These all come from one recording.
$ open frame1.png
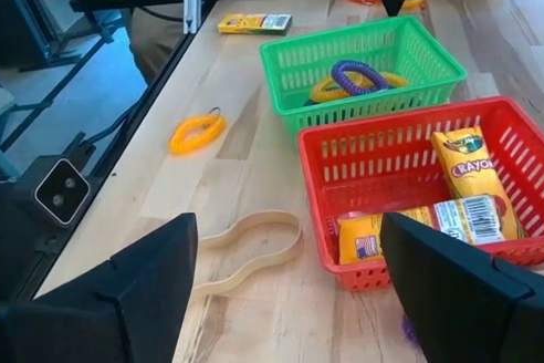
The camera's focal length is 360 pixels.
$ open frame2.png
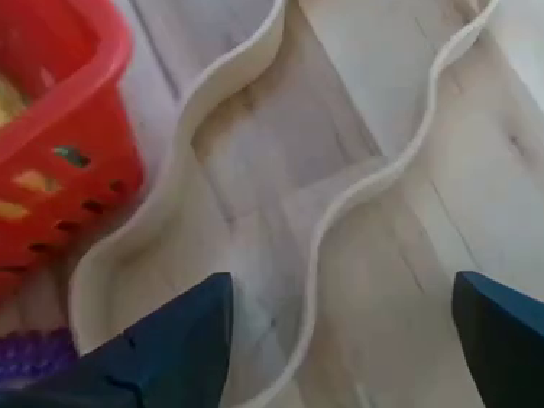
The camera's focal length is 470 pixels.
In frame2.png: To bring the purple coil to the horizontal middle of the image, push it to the right.
